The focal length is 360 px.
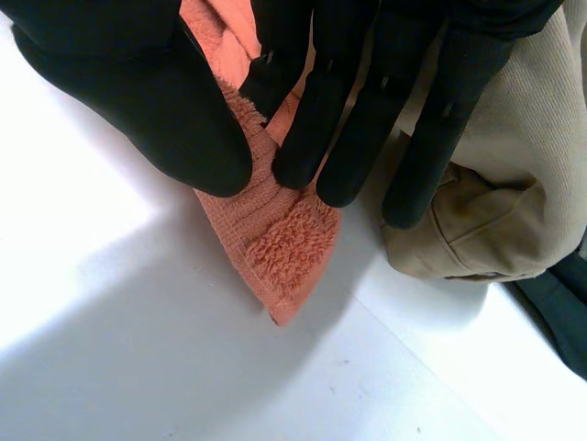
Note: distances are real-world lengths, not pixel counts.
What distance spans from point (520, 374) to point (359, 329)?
0.342ft

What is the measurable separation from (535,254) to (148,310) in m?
0.150

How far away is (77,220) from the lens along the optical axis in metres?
0.142

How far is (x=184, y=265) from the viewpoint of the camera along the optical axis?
0.150 m

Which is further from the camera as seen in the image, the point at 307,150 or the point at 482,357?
the point at 482,357

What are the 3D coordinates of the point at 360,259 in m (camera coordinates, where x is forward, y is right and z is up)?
(0.189, 0.037, -0.022)

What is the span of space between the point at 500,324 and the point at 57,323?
0.224 metres

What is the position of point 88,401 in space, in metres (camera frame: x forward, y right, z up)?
(0.116, -0.066, -0.060)

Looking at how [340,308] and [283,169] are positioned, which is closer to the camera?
[283,169]

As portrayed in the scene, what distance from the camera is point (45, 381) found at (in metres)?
0.115

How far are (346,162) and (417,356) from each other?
10.8 cm

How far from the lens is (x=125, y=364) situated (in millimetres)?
125

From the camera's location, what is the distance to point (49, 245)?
134mm

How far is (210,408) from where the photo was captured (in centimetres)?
12.8

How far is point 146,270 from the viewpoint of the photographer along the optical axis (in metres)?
0.143

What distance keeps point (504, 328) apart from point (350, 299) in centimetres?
10.8

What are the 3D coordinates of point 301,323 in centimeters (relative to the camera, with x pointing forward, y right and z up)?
(15.8, 0.5, -4.6)

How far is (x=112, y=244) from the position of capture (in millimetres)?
142

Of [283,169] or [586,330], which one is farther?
[586,330]

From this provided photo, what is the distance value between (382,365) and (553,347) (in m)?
0.134

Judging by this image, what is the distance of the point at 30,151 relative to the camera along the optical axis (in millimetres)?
147
